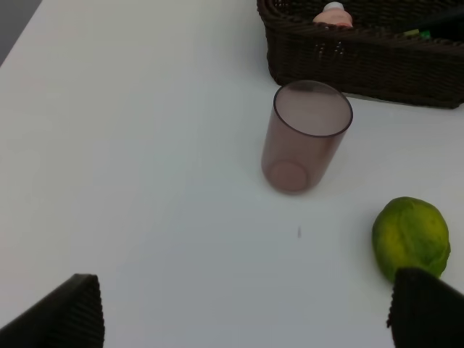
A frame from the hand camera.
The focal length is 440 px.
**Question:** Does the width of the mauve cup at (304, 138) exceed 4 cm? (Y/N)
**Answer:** Y

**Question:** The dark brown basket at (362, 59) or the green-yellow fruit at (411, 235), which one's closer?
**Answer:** the green-yellow fruit

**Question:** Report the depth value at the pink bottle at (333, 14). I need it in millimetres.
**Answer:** 534 mm

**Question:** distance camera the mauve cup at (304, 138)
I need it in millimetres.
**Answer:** 356 mm

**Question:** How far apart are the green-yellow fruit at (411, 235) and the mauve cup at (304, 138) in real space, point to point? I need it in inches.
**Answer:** 4.6 in

